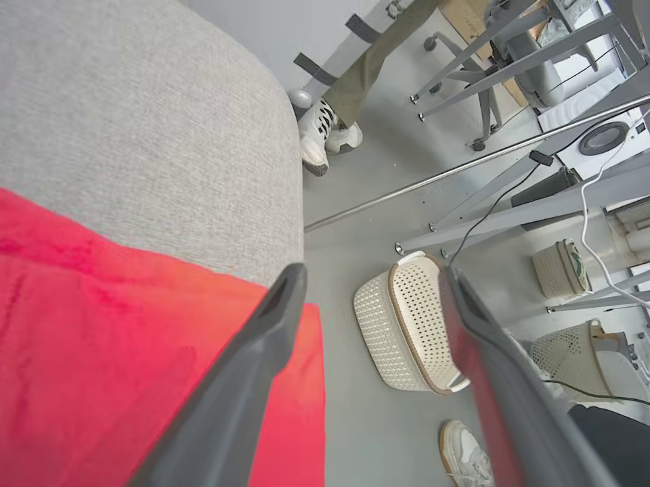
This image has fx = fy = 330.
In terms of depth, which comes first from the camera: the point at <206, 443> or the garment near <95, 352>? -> The point at <206, 443>, I think.
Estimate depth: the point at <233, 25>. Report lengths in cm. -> I'd say 46.4 cm.
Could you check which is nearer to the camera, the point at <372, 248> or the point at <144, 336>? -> The nearer one is the point at <144, 336>.
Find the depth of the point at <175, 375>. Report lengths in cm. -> It's roughly 19.5 cm from the lens.
